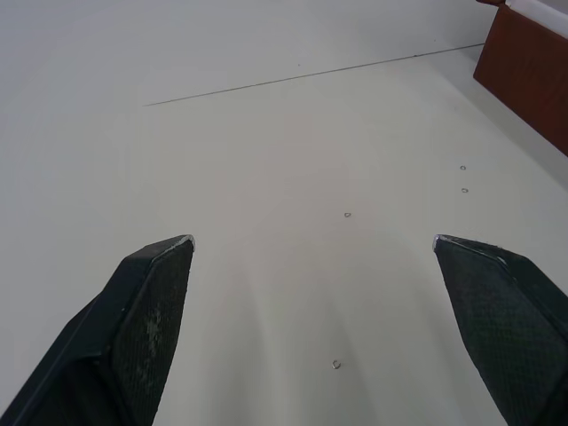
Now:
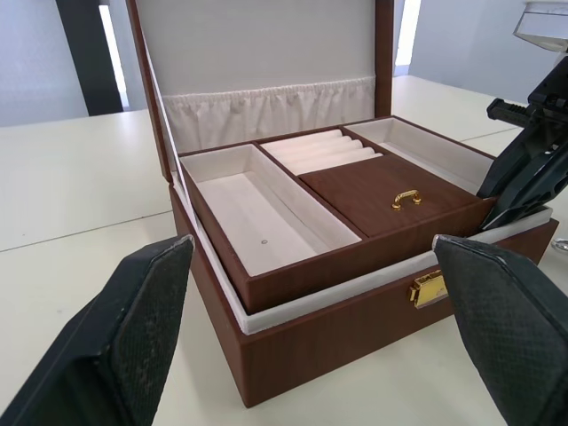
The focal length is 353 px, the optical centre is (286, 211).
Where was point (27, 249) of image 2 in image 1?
[308, 84]
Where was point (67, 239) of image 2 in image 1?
[343, 76]
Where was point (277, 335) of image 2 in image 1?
out of view
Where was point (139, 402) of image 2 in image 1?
on the gripper
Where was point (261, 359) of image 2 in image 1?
out of view
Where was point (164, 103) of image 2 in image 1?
out of view
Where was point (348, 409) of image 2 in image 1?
out of view
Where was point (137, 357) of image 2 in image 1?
on the gripper
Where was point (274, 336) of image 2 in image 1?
out of view
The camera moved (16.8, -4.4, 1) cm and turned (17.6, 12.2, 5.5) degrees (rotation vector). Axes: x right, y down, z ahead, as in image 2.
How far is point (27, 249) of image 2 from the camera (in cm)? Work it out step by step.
Match in image 1: (308, 84)
Lens distortion: small
With the camera's turn undone = (308, 84) rotated by (-17.6, -12.2, -5.5) degrees = (226, 199)
Disparity in x = 226 - 27 = 199 px
Pixels from centre = 226 - 286 = -60 px
Depth = (focal length · move right - pixels from centre · move ahead) / disparity = (353 · 16.8 - (-60) · 1) / 199 = (5930.4 - (-60)) / 199 = 5990.4 / 199 = 30.1 cm
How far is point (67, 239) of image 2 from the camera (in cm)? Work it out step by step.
Match in image 1: (343, 76)
Lens distortion: small
With the camera's turn undone = (343, 76) rotated by (-17.6, -12.2, -5.5) degrees = (258, 190)
Disparity in x = 258 - 67 = 191 px
Pixels from centre = 258 - 286 = -28 px
Depth = (focal length · move right - pixels from centre · move ahead) / disparity = (353 · 16.8 - (-28) · 1) / 191 = (5930.4 - (-28)) / 191 = 5958.4 / 191 = 31.2 cm
